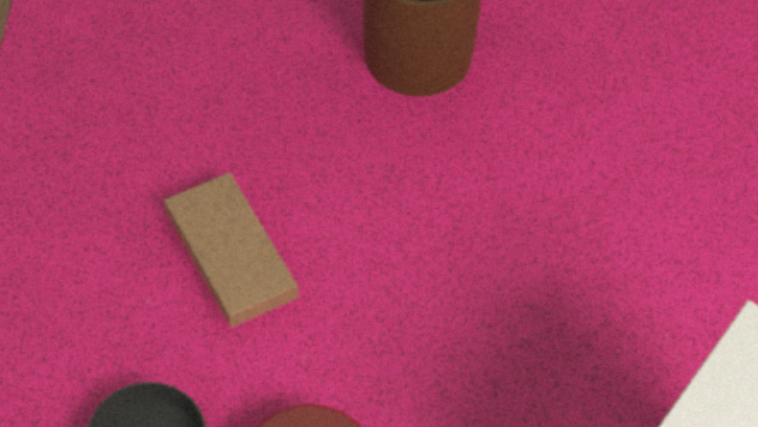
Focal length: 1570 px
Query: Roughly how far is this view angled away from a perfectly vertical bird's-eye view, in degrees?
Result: 34
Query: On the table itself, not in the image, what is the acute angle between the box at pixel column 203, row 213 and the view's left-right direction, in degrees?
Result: 62
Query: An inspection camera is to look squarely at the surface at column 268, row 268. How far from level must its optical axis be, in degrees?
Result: 90
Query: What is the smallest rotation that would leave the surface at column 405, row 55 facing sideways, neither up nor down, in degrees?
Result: 1
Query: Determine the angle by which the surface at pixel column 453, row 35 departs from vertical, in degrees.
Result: 1
